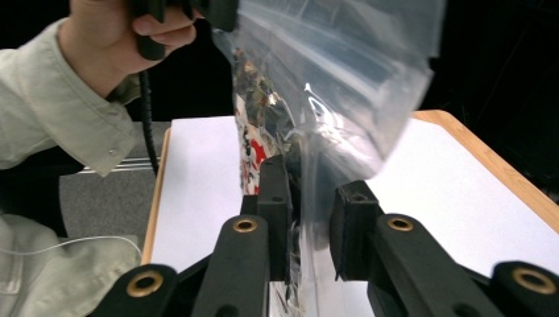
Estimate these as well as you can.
pixel (281, 274) observed depth (cm): 7.9
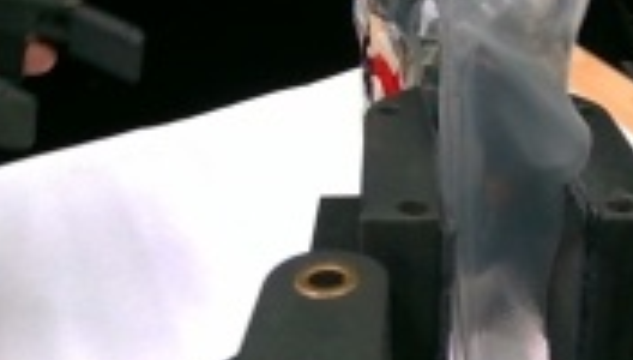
pixel (8, 106) observed depth (cm): 35.8
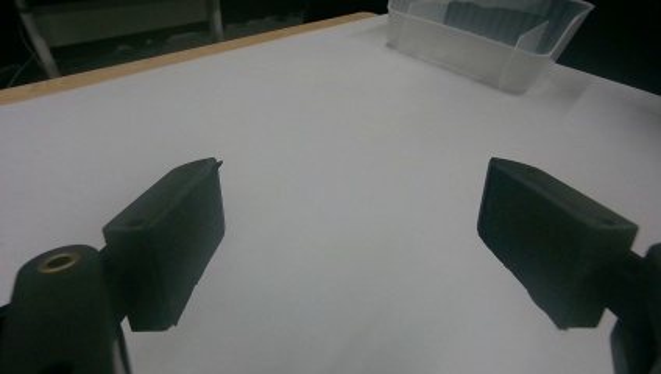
pixel (190, 248) observed depth (cm): 8.2
